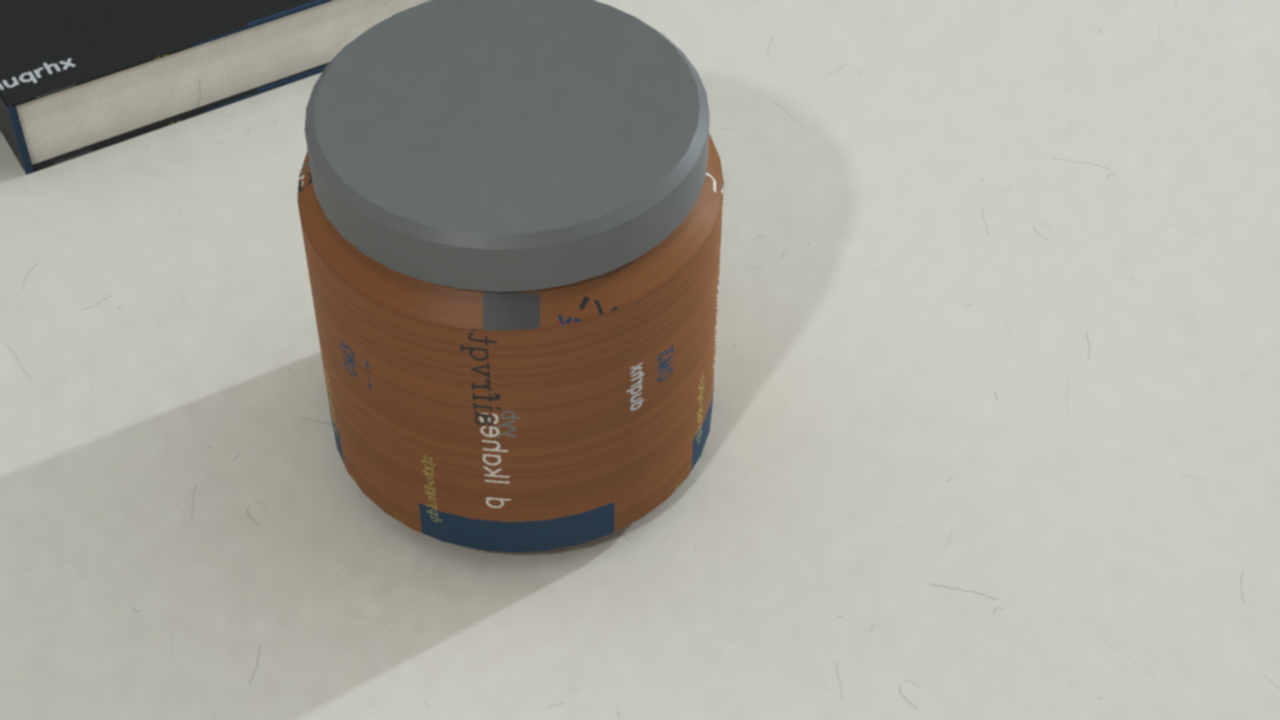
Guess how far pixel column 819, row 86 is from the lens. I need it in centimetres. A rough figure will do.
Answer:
55 cm
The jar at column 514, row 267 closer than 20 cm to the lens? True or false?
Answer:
false
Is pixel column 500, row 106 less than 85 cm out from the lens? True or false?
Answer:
true
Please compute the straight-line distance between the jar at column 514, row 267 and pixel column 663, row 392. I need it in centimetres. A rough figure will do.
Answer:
5 cm
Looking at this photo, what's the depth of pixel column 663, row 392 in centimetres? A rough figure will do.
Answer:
42 cm
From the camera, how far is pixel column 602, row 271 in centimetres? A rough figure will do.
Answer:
38 cm
